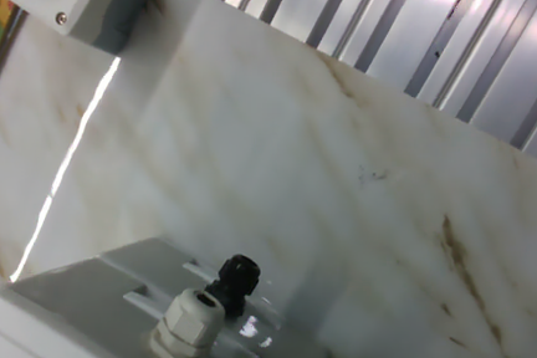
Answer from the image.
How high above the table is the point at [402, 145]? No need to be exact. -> 0 millimetres
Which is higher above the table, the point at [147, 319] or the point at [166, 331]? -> The point at [166, 331]
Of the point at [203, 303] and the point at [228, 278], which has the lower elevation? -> The point at [228, 278]
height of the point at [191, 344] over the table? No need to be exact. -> 169 millimetres
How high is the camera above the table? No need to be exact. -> 418 millimetres
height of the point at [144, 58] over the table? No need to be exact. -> 0 millimetres
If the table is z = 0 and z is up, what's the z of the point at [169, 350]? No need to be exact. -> 170 millimetres
